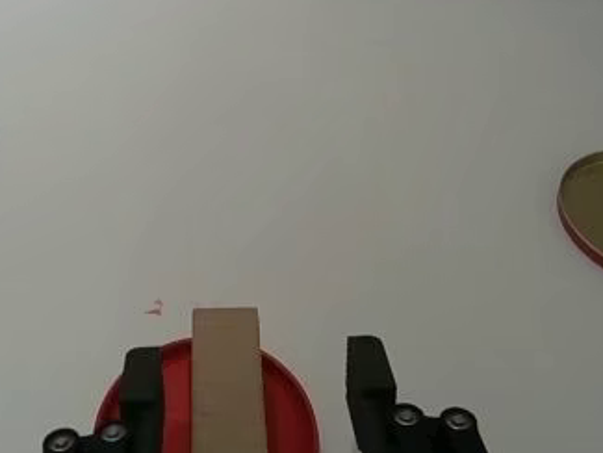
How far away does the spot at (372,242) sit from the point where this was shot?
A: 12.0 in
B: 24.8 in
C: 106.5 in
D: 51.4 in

A

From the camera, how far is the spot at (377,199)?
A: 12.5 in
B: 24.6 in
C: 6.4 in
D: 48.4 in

A

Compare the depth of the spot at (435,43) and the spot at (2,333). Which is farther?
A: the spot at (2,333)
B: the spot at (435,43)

B

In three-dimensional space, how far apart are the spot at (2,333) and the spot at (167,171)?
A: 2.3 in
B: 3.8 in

B

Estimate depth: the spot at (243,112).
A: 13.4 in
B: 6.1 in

A

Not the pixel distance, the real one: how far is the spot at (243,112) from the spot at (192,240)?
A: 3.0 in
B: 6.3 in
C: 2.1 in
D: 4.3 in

A

